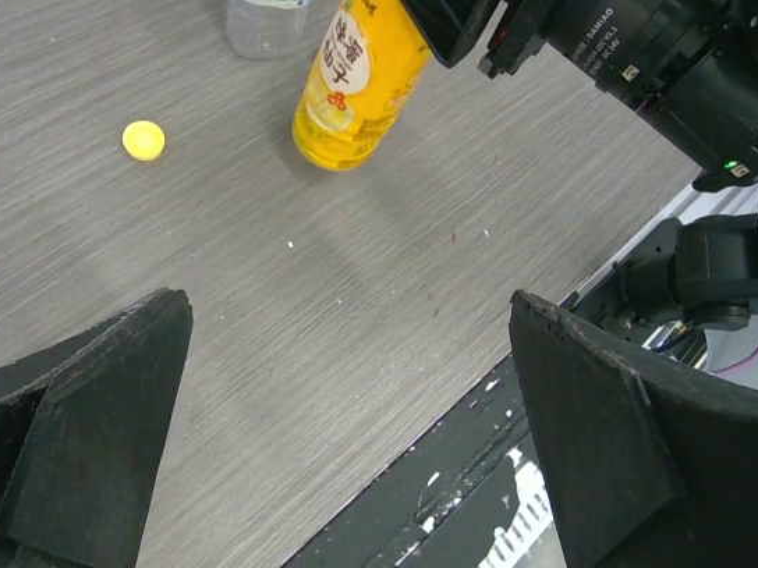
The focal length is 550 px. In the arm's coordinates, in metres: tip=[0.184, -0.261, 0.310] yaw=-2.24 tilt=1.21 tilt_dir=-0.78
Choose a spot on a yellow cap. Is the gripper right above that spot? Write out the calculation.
Yellow cap: pixel (142, 137)
Where the gripper would land: (241, 374)
Gap right in the image ≈ -0.090 m
Gap up in the image ≈ 0.179 m
Image right, in the arm's axes = (cos(yaw), sin(yaw)) = (cos(-2.24), sin(-2.24)) = (-0.620, -0.784)
Image up, in the arm's axes = (-sin(yaw), cos(yaw)) = (0.784, -0.620)
Move = gap right × image right + gap up × image up = -0.090 × (-0.620, -0.784) + 0.179 × (0.784, -0.620) = (0.196, -0.040) m
New position = tip + move = (0.184, -0.261) + (0.196, -0.040) = (0.380, -0.301) m
Length of the move = √(0.196² + (-0.040)²) = 0.200 m
Lined up (within 0.02 m)? 0.200 ≥ 0.02, so no
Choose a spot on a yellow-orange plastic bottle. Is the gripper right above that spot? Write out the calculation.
Yellow-orange plastic bottle: pixel (375, 53)
Where the gripper would land: (241, 374)
Gap right in the image ≈ 0.048 m
Gap up in the image ≈ 0.172 m
Image right, in the arm's axes = (cos(yaw), sin(yaw)) = (cos(-2.24), sin(-2.24)) = (-0.620, -0.784)
Image up, in the arm's axes = (-sin(yaw), cos(yaw)) = (0.784, -0.620)
Move = gap right × image right + gap up × image up = 0.048 × (-0.620, -0.784) + 0.172 × (0.784, -0.620) = (0.105, -0.144) m
New position = tip + move = (0.184, -0.261) + (0.105, -0.144) = (0.289, -0.405) m
Length of the move = √(0.105² + (-0.144)²) = 0.178 m
Lined up (within 0.02 m)? 0.178 ≥ 0.02, so no
